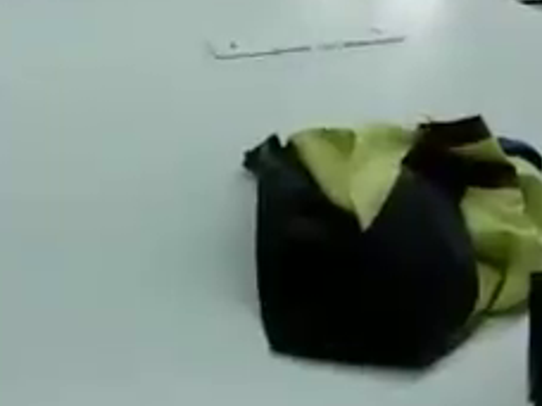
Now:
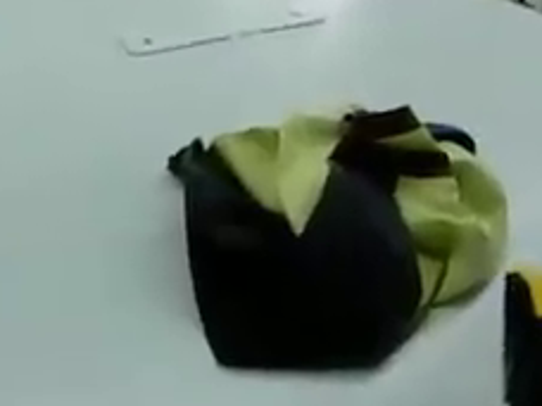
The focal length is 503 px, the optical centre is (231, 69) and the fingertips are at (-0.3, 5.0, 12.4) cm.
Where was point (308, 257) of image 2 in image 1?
[372, 253]
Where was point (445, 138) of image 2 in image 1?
[515, 153]
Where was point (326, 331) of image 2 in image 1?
[383, 327]
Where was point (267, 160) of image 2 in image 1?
[340, 159]
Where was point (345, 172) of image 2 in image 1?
[415, 177]
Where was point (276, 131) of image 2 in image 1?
[352, 134]
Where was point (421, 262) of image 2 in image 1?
[481, 270]
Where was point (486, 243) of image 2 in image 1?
out of view
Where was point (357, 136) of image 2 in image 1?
[430, 143]
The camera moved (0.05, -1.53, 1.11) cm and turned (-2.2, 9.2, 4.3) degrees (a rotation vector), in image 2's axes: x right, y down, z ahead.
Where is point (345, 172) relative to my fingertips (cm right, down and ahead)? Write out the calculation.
In image 1: (415, 177)
Lens distortion: too large to triangulate
Depth by eye: about 30.2 cm
Right of the camera: about 7.1 cm
Down from the camera: about 6.4 cm
From the fingertips = (right, down, depth) - fingertips = (7.1, 6.4, 30.2) - (-0.3, 5.0, 12.4) = (7.4, 1.4, 17.8) cm
Between the fingers? no
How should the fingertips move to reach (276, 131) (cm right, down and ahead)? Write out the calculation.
In image 1: (352, 134)
Lens distortion: small
Corrected for the turn = (352, 134) rotated by (2.2, -9.2, -4.3) degrees = (272, 107)
Disparity in y = 107 - 131 = -24 px
Pixels from centre = 107 - 69 = 38 px
Depth = (focal length * move down - pixels from centre * move ahead) / disparity = (503 * (-1.53) - 38 * 1.11) / (-24) = (-769.59 - 42.18) / (-24) = -811.77 / (-24) = 33.8 cm
Right of the camera = (x - centre x) * depth / focal length = (276 - 231) * 33.8 / 503 = 3.0 cm
Down from the camera = (y - centre y) * depth / focal length = (131 - 69) * 33.8 / 503 = 4.2 cm
From the fingertips = (right, down, depth) - fingertips = (3.0, 4.2, 33.8) - (-0.3, 5.0, 12.4) = (3.3, -0.8, 21.4) cm
Between the fingers? no
